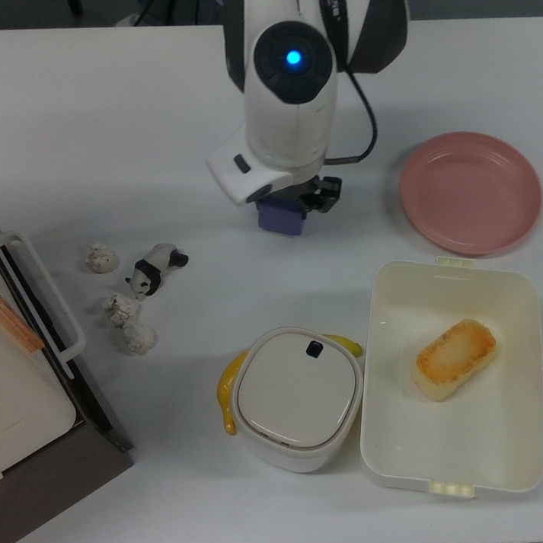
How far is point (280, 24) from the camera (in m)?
0.584
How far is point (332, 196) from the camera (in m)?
0.821
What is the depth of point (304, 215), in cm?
90.9
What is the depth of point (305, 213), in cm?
90.0
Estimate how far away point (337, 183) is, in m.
0.827
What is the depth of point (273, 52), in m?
0.577
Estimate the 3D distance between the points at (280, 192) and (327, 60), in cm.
21.6
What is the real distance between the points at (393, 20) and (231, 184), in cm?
22.7
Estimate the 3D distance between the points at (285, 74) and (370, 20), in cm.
12.0
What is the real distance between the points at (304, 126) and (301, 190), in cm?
17.2
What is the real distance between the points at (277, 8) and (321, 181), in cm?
25.1
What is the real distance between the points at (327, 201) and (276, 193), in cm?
8.6
